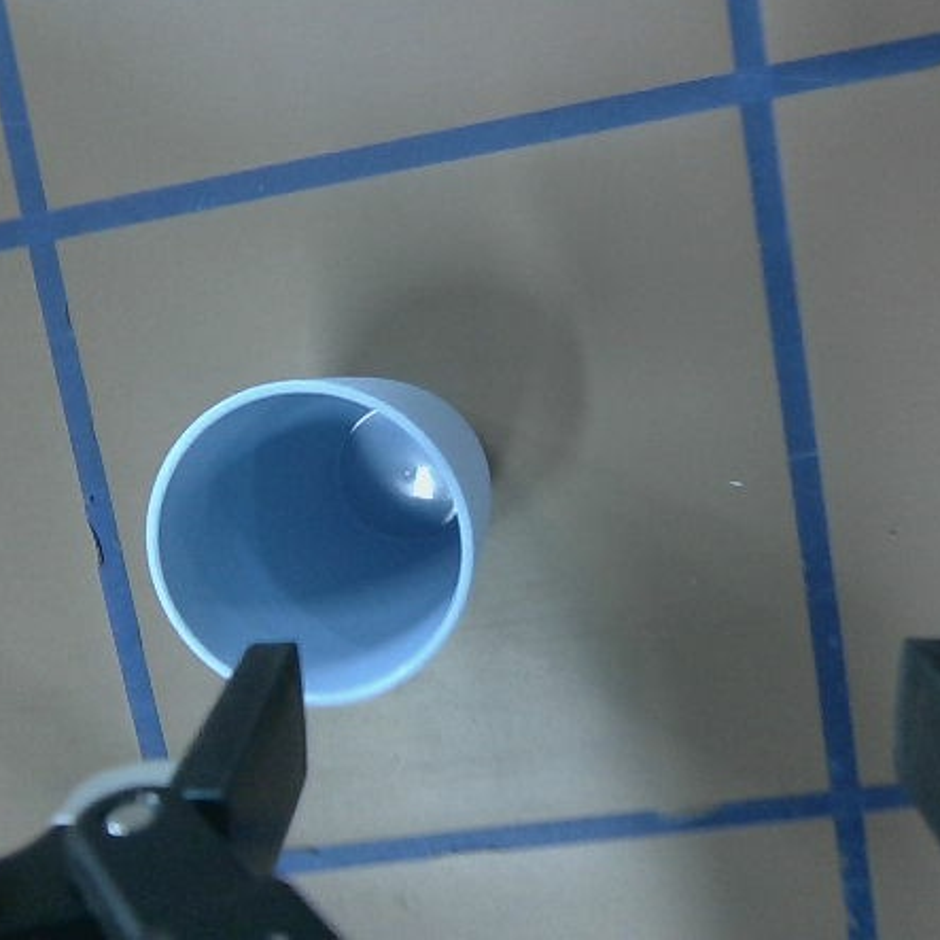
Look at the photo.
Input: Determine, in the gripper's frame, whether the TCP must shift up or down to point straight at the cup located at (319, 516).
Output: Down.
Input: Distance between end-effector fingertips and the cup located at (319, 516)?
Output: 0.178 m.
